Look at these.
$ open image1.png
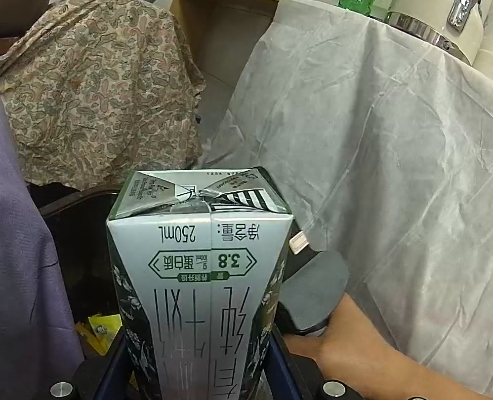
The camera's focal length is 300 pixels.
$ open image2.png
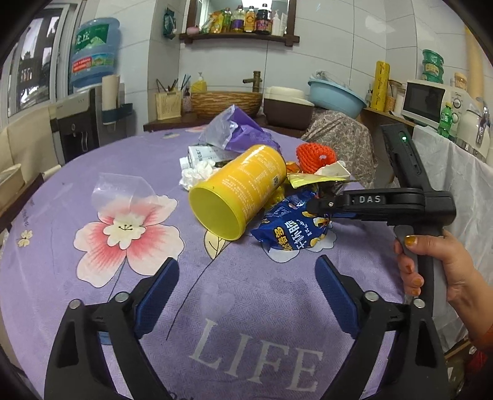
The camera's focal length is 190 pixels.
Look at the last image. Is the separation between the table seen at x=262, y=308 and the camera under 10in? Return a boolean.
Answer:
true
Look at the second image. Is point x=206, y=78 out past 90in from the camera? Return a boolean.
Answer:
false
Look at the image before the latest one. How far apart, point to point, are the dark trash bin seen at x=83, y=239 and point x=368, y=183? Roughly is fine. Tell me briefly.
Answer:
The 3D distance between the dark trash bin seen at x=83, y=239 and point x=368, y=183 comes to 16in.
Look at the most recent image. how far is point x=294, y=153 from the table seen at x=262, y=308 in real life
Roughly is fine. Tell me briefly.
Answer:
The 3D distance between the table seen at x=262, y=308 and point x=294, y=153 comes to 15in.
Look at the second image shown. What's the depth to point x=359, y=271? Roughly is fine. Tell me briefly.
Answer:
From where the picture was taken, point x=359, y=271 is about 7in away.
